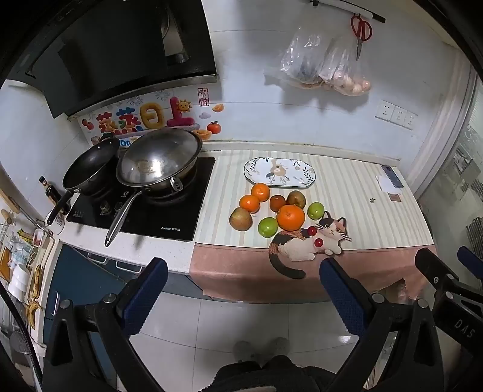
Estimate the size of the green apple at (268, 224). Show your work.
Actual size ≈ 6.1 cm
Edge pixels: (263, 236), (272, 217)
Size in pixels = √((272 − 263)² + (236 − 217)²) = 21 px
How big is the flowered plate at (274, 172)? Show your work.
Actual size ≈ 27.7 cm
Edge pixels: (244, 170), (315, 175)
Size in pixels = √((315 − 244)² + (175 − 170)²) = 71 px
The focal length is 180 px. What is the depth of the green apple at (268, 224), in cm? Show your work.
Depth = focal length × actual size ÷ size in pixels = 180 × 6.1 ÷ 21 = 52.3 cm
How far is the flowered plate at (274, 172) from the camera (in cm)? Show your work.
Depth = focal length × actual size ÷ size in pixels = 180 × 27.7 ÷ 71 = 70.2 cm
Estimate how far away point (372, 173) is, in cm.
71.0
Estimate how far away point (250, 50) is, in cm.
46.1
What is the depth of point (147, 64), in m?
0.33
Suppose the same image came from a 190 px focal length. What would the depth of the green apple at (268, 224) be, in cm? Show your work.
Depth = focal length × actual size ÷ size in pixels = 190 × 6.1 ÷ 21 = 55.2 cm
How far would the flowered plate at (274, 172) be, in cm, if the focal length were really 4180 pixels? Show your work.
Depth = focal length × actual size ÷ size in pixels = 4180 × 27.7 ÷ 71 = 1630.8 cm
